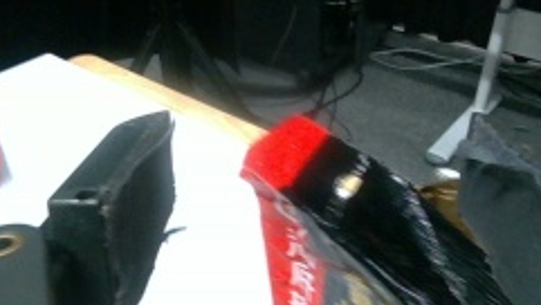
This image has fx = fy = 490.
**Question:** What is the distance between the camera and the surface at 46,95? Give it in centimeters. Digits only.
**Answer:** 64.3

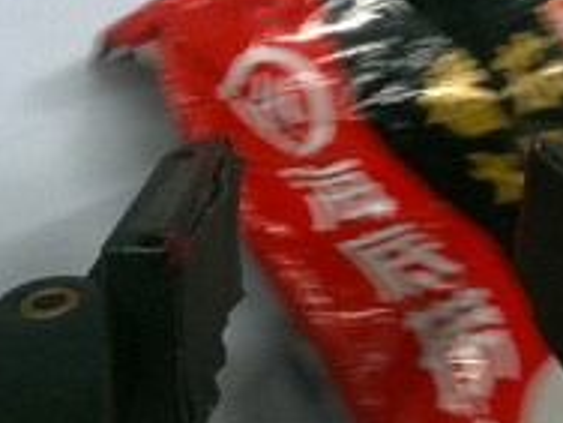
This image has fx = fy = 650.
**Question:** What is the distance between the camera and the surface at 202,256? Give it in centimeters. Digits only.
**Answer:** 8.0

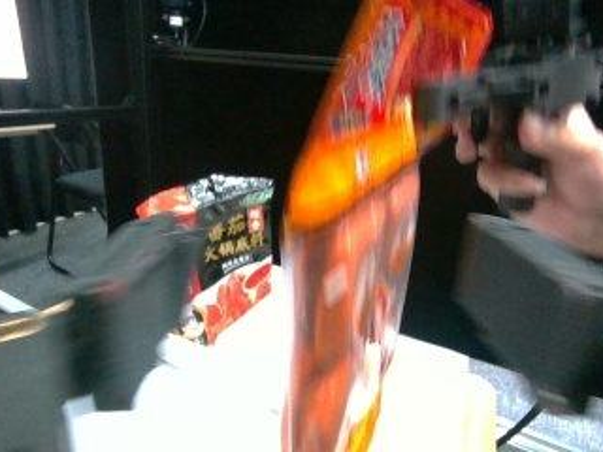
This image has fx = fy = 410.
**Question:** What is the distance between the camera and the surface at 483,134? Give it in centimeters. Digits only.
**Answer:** 30.3

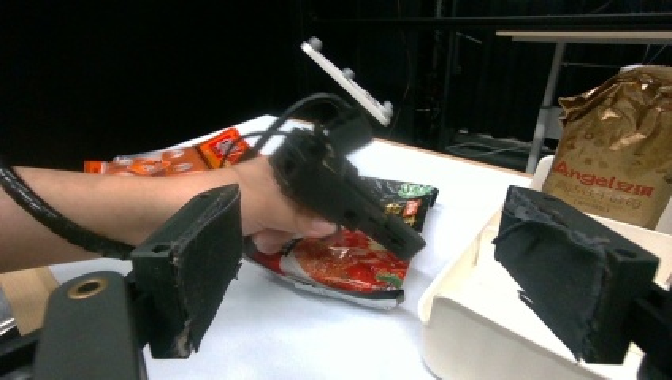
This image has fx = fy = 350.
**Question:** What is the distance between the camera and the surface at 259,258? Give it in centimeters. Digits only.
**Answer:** 31.0

